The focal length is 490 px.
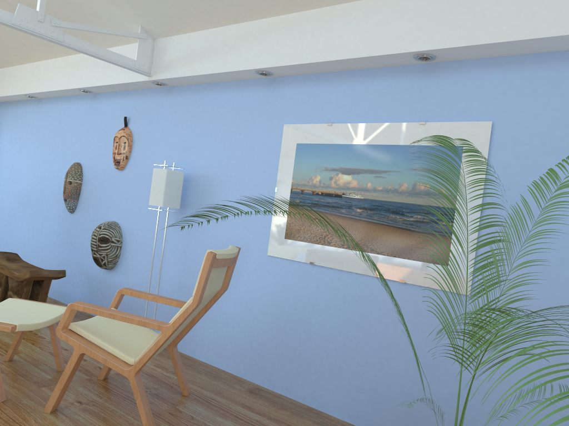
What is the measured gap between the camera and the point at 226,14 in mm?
3537

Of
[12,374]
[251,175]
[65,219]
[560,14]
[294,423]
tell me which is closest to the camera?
[560,14]

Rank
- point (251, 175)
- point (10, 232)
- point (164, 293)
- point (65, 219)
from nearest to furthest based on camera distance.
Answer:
point (251, 175), point (164, 293), point (65, 219), point (10, 232)

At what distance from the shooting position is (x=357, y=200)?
308 centimetres

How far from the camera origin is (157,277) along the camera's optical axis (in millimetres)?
4233

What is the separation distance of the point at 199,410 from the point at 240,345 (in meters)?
0.74

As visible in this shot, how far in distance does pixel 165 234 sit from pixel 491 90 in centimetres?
264

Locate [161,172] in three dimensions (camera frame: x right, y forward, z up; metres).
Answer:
(-0.98, 3.91, 0.32)

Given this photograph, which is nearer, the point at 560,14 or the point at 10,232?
the point at 560,14

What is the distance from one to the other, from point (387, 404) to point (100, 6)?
368cm

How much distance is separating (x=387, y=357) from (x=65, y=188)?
3.76 meters

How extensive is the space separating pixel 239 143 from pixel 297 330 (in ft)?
4.81

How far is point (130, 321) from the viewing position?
8.45ft

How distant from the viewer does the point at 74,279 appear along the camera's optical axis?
16.6 ft

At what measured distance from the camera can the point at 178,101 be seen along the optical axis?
4243 mm

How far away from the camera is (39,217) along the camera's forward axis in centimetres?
560

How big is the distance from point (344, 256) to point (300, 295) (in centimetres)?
43

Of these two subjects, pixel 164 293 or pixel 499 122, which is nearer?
pixel 499 122

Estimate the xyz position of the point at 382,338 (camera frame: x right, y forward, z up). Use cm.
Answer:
(58, 292, -74)

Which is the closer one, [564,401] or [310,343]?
[564,401]

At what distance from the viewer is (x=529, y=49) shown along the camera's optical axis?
2488 mm

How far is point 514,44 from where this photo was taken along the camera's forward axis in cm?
244

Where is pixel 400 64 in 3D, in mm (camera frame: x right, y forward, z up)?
(695, 2958, 896)
